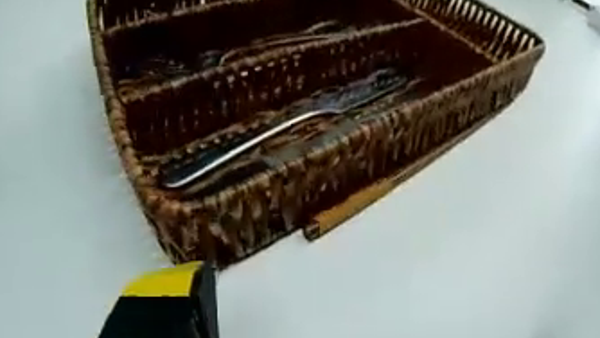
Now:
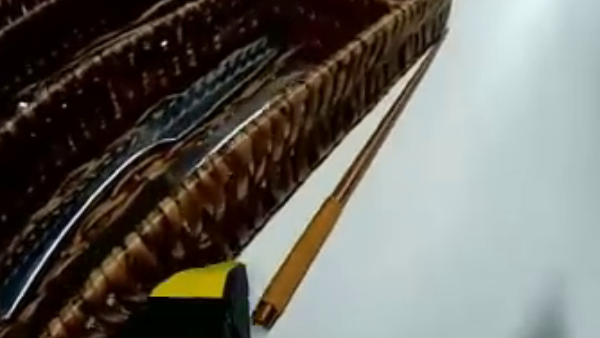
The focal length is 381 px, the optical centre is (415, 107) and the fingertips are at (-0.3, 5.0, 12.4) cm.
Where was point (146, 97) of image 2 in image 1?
[317, 82]
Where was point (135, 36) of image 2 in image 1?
[311, 42]
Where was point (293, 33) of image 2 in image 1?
[422, 68]
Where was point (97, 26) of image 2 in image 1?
[271, 26]
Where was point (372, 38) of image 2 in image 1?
[476, 81]
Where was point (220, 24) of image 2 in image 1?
[376, 49]
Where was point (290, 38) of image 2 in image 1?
[418, 72]
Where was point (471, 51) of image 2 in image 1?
[542, 109]
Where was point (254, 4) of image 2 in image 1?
[396, 43]
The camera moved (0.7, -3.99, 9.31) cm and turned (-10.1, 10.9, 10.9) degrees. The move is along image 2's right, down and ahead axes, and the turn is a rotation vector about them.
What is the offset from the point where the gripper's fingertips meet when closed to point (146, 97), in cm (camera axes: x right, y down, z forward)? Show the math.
Match in image 1: (317, 82)
Lens distortion: too large to triangulate
Depth by eye ≈ 15.3 cm
Right of the camera ≈ -13.2 cm
Down from the camera ≈ -0.4 cm
Offset = (right, down, depth) − fingertips = (-13.2, -0.4, 15.3) − (-0.3, 5.0, 12.4) = (-12.9, -5.4, 2.9) cm
Is that point where the fingertips would close? no
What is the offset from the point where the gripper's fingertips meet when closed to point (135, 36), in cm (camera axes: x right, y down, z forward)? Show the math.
Match in image 1: (311, 42)
Lens distortion: too large to triangulate
Depth by eye ≈ 13.3 cm
Right of the camera ≈ -12.4 cm
Down from the camera ≈ -3.1 cm
Offset = (right, down, depth) − fingertips = (-12.4, -3.1, 13.3) − (-0.3, 5.0, 12.4) = (-12.1, -8.1, 0.9) cm
Is that point where the fingertips would close? no
